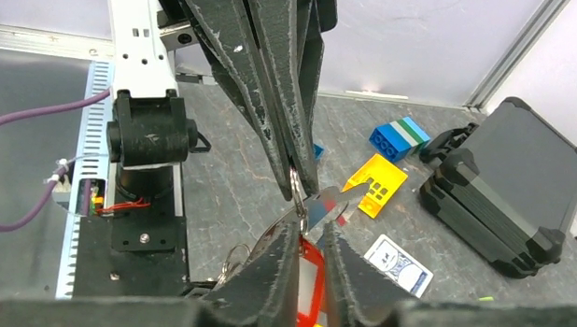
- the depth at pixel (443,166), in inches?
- Around 23 inches.
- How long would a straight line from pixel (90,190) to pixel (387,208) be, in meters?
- Around 0.42 meters.
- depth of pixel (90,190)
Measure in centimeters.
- Around 51 centimeters.
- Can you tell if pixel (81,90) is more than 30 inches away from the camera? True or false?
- False.
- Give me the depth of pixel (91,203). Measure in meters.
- Around 0.50 meters.
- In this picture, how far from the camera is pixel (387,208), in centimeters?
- Around 63 centimeters.
